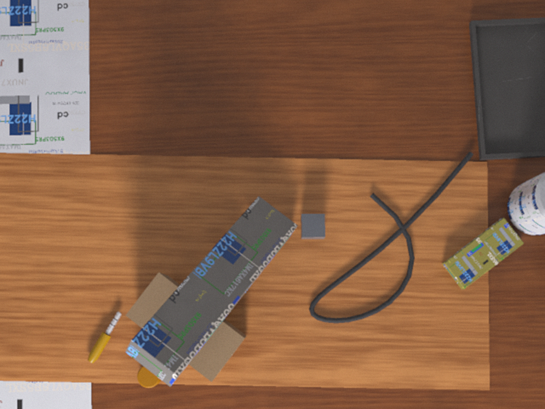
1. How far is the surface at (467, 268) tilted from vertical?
90°
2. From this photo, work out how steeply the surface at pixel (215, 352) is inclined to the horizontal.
0°
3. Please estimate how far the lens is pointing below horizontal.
83°
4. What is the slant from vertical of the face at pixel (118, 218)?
90°
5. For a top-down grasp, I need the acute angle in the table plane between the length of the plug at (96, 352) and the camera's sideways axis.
60°
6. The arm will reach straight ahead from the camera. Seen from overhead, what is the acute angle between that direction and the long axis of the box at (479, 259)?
51°
